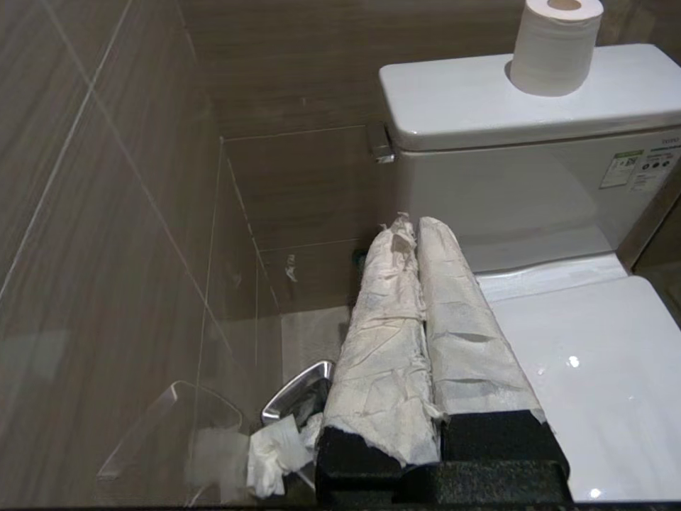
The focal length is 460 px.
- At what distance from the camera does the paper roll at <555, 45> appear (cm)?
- 52.4 cm.
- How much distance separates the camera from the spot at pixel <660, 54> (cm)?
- 62.5 cm.
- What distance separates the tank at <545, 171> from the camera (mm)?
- 607 mm.
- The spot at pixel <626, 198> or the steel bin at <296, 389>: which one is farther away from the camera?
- The steel bin at <296, 389>.
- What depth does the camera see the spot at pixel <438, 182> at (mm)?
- 605 mm.
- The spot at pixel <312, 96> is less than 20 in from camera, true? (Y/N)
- N.
